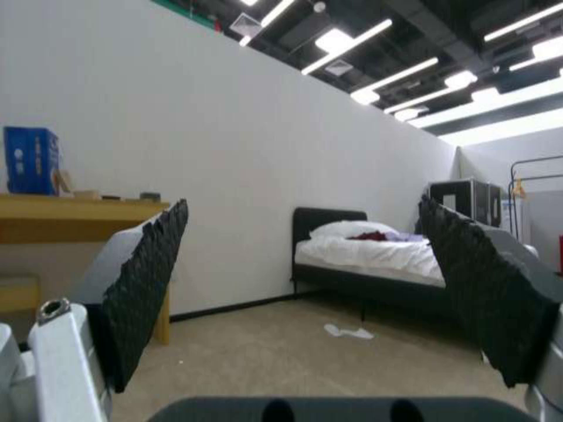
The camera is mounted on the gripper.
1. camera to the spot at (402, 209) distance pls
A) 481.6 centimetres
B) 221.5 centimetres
A
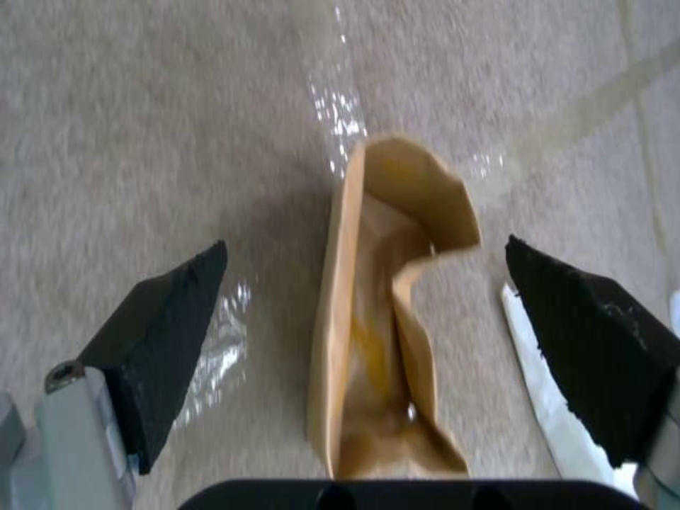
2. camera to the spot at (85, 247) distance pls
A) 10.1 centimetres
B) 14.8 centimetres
B
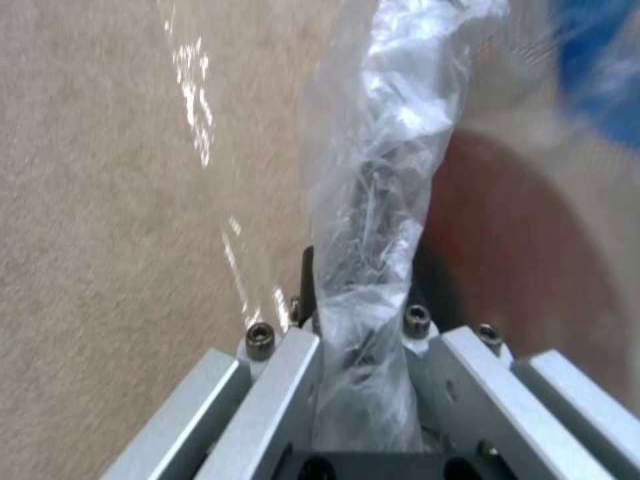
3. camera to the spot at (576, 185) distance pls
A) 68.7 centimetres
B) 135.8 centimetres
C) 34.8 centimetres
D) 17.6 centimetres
D
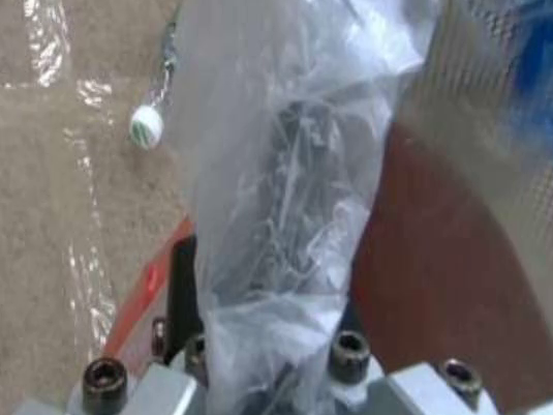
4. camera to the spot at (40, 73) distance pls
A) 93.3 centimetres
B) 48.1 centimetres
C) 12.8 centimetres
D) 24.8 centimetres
B
